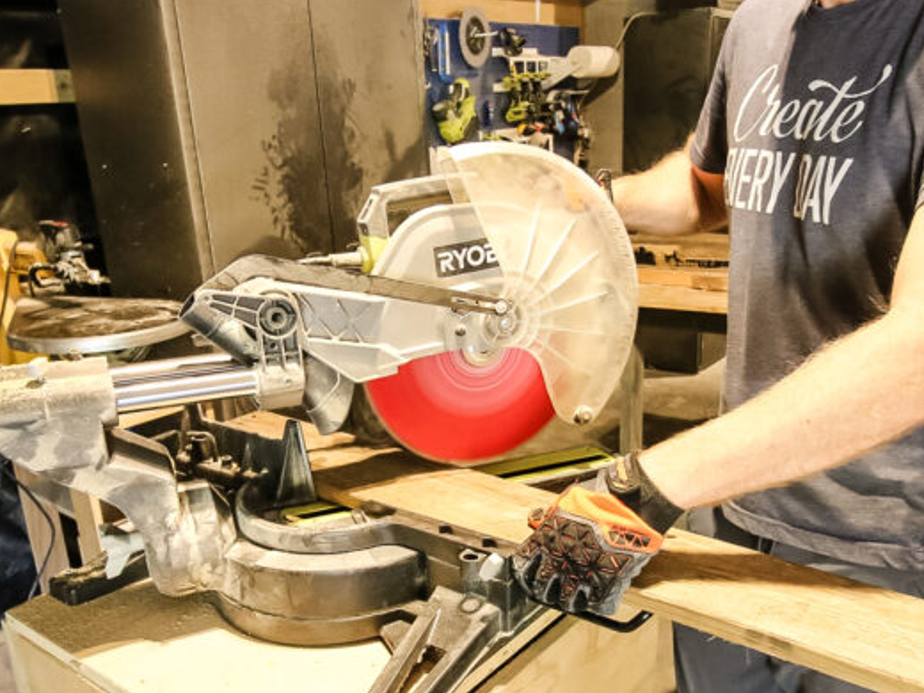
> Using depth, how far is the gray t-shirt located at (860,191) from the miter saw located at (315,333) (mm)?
~605 mm
